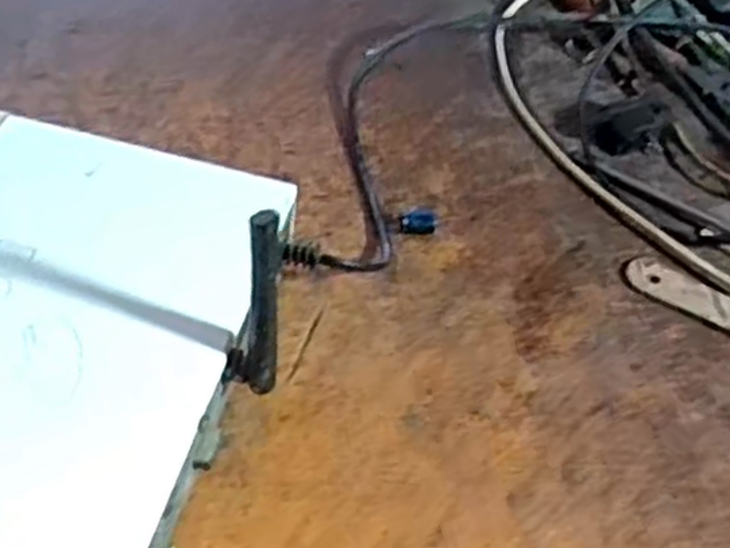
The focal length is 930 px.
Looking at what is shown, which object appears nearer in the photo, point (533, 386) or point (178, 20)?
point (533, 386)

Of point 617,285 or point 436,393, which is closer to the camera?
point 436,393

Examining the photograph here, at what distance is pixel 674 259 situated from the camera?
0.425 metres

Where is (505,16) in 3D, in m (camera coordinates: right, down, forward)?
(0.084, -0.154, 0.544)

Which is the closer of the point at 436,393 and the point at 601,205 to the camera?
the point at 436,393

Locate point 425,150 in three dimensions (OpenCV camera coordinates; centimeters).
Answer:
(3.0, -6.2, 45.8)

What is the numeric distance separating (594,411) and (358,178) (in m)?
0.151

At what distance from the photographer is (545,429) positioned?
1.178 feet

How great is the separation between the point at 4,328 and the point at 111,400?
47 millimetres

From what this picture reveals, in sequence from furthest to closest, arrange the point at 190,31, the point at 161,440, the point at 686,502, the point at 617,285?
1. the point at 190,31
2. the point at 617,285
3. the point at 686,502
4. the point at 161,440

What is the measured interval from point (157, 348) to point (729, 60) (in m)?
0.377

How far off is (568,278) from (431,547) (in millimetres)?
142

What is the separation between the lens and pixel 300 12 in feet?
1.759

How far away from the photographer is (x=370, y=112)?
18.47 inches

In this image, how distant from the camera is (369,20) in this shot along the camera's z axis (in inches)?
20.98

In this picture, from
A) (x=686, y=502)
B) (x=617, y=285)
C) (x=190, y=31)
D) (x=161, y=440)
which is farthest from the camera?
(x=190, y=31)

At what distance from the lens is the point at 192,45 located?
50.0 centimetres

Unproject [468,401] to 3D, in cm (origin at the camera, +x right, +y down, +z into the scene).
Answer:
(4.0, 4.8, 36.3)

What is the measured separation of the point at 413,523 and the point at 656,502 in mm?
90

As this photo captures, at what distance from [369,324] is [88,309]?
114mm

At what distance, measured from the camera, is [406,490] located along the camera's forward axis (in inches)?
13.22

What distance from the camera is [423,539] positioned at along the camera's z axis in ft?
1.068

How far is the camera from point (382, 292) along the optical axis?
39.2 cm
